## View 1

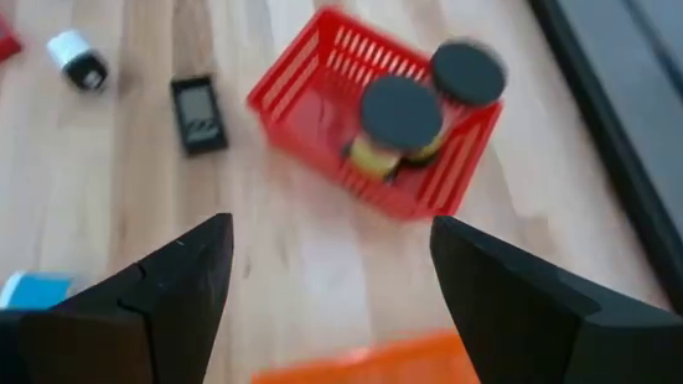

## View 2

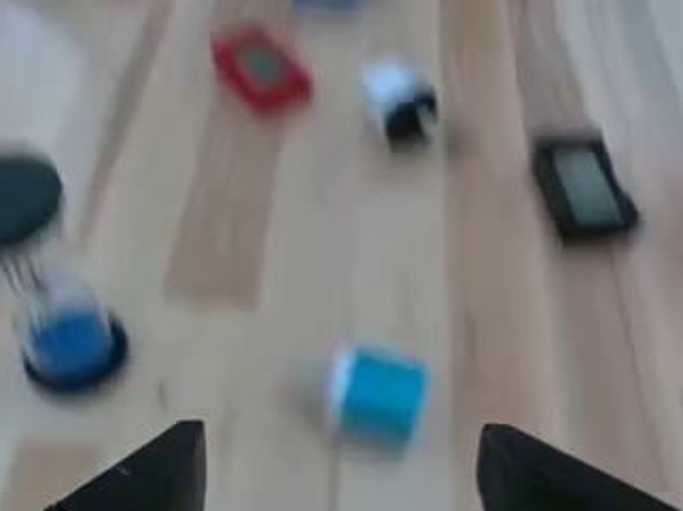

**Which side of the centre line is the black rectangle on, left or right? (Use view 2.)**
right

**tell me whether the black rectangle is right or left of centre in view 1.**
left

